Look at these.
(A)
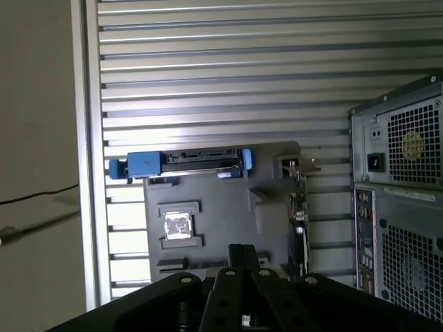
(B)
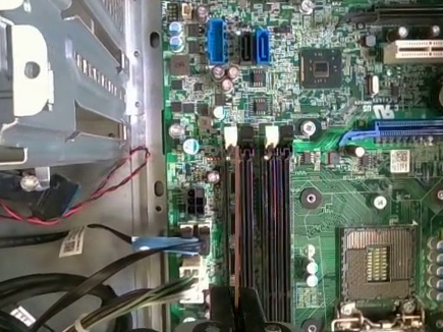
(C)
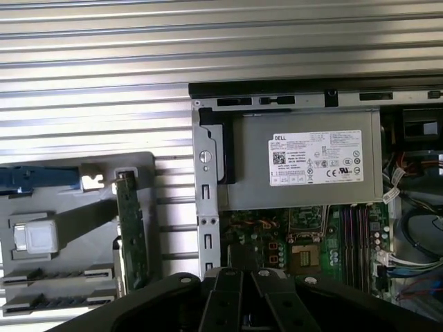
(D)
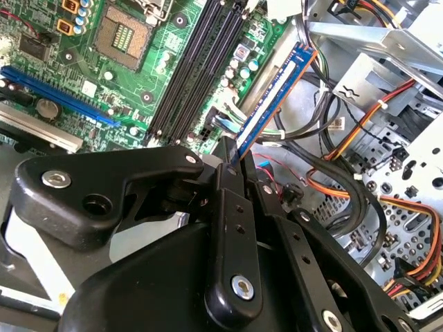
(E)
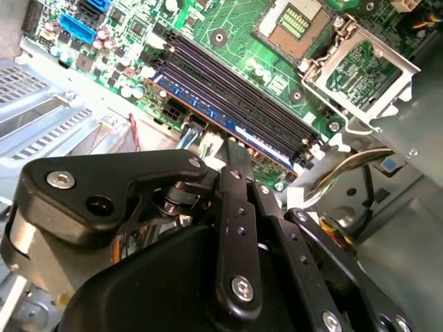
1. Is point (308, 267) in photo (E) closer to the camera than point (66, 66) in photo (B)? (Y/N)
Y.
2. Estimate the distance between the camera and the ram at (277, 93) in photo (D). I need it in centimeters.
14
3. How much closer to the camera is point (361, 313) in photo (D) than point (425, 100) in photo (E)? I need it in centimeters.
10
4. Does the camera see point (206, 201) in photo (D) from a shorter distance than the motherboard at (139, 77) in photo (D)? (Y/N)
Y.
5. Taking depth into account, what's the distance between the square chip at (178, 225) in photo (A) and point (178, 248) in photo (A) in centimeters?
3
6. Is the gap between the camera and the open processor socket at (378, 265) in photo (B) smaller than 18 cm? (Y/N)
N.
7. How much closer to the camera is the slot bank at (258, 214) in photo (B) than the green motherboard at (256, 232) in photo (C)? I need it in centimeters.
14
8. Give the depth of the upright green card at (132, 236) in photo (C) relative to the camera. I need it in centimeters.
32
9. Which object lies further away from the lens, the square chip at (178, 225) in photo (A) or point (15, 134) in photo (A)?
point (15, 134) in photo (A)
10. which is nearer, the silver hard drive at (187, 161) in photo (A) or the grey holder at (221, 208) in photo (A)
silver hard drive
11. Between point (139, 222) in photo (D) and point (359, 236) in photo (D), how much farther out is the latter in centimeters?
16
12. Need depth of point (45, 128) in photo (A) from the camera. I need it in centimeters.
116
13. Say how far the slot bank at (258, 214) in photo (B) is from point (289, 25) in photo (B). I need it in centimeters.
10
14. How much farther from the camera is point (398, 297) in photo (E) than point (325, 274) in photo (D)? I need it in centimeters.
15
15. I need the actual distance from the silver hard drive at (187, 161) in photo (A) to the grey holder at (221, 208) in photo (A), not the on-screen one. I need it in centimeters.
16
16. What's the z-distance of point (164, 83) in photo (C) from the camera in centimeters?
37
